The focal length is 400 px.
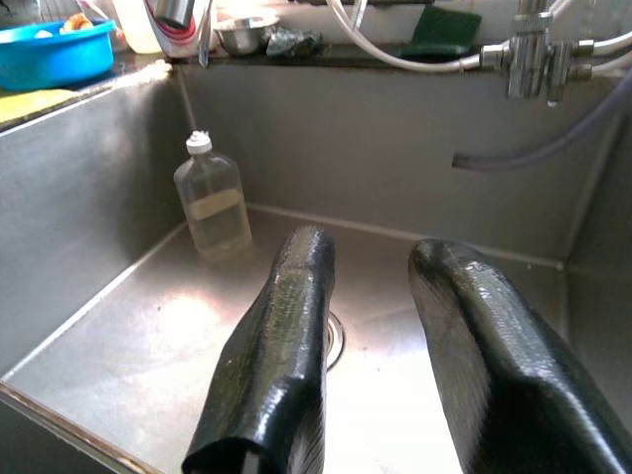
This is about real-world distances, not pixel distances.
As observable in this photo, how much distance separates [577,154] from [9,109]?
576mm

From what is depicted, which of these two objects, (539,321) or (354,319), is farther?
(354,319)

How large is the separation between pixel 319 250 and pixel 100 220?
0.49 metres

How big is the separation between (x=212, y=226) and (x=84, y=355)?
8.19 inches

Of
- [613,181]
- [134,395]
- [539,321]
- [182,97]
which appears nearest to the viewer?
[539,321]

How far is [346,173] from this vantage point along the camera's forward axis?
1.756ft

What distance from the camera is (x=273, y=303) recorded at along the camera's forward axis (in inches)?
2.57

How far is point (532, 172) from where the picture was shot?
42.3cm

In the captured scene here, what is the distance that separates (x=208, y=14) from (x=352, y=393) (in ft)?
1.59

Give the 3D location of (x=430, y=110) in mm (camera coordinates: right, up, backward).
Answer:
(126, 139, -436)

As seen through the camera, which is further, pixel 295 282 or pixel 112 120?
pixel 112 120

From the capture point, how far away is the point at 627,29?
35.4 cm

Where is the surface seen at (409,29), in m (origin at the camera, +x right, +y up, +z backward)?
(0.104, 0.231, -0.437)

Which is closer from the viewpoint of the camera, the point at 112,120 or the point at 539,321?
the point at 539,321

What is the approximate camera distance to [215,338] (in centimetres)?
46.0

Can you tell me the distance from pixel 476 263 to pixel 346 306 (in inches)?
16.36

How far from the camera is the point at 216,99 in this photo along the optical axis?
551 millimetres

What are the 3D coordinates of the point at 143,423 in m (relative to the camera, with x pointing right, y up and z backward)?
(-0.167, -0.180, -0.387)

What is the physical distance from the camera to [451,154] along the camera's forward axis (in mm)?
453

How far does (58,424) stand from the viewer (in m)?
0.12

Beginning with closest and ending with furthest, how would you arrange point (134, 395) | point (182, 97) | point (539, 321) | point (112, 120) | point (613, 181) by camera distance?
point (539, 321) → point (613, 181) → point (134, 395) → point (112, 120) → point (182, 97)

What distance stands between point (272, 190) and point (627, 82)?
0.43 meters

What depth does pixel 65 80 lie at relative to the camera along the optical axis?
460 millimetres
